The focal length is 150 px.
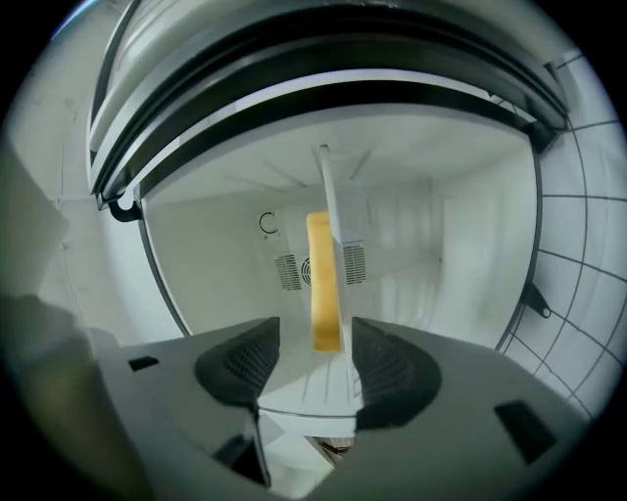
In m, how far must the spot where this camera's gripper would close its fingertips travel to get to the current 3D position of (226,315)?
0.185

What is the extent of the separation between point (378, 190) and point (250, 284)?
307 millimetres

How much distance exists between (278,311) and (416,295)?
0.321m

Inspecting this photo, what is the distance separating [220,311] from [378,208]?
325 mm

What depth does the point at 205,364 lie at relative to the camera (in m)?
0.040

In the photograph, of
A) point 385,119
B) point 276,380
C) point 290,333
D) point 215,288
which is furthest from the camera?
point 290,333

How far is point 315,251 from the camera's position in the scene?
0.122 meters

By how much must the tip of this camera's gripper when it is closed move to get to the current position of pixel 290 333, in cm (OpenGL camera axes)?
(-5.4, -16.0, -23.6)

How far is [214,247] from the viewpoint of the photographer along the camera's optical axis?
8.25 inches

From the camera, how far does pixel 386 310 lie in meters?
0.299

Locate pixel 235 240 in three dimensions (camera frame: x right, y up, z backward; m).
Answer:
(-0.148, 0.017, -0.259)

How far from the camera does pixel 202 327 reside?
6.53 inches

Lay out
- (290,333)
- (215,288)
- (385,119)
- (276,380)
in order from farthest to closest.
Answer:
(290,333)
(276,380)
(215,288)
(385,119)

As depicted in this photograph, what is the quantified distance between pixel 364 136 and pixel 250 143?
0.235ft

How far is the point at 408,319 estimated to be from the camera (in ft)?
0.977

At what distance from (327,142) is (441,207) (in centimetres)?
27.6

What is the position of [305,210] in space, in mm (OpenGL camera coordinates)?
(-18, 72, -274)

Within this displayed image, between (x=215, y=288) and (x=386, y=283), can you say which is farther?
(x=386, y=283)

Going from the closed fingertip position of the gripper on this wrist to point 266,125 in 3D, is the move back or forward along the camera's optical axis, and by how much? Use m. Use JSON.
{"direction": "back", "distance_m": 0.042}

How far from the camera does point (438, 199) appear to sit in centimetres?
22.7

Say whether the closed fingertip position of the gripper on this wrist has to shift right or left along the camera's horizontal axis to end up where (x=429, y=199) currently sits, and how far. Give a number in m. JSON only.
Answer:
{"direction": "right", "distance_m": 0.229}

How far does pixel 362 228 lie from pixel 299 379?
32.5cm

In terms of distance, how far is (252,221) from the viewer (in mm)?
291

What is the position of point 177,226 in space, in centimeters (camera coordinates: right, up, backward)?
(-17.2, 2.8, -14.6)

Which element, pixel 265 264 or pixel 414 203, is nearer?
pixel 414 203

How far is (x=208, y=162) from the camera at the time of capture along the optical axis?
0.262 ft

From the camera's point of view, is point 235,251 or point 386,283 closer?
point 235,251
